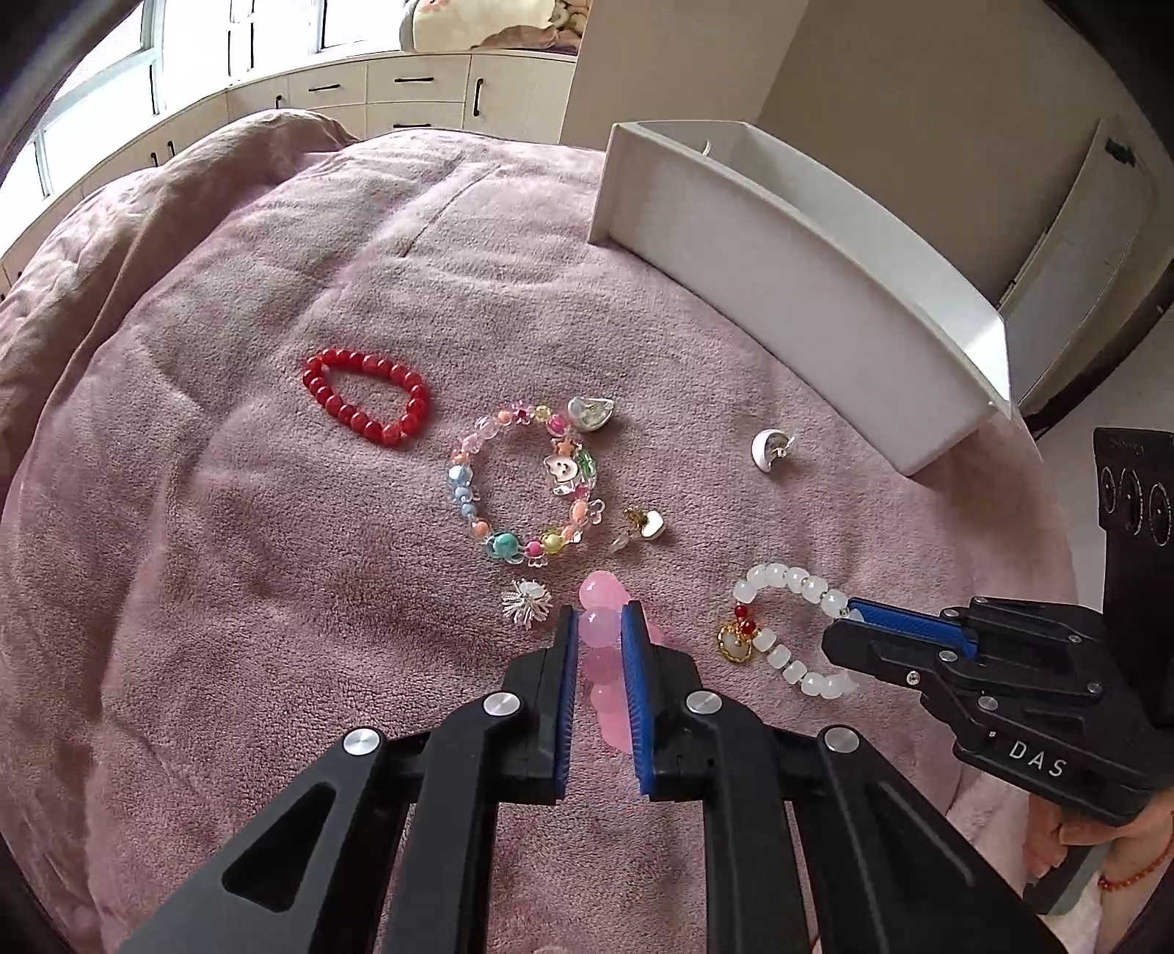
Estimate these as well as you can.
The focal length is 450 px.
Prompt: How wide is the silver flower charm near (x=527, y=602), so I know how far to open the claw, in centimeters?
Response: I'd say 2.0 centimeters.

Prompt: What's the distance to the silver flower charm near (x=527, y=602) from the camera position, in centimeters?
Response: The silver flower charm near (x=527, y=602) sits about 17.7 centimeters away.

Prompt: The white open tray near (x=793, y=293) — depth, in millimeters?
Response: Maybe 227 millimeters.

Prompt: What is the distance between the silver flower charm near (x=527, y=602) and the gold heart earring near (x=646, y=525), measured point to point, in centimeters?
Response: 6.5 centimeters

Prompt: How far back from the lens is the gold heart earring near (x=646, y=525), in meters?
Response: 0.205 meters from the camera.

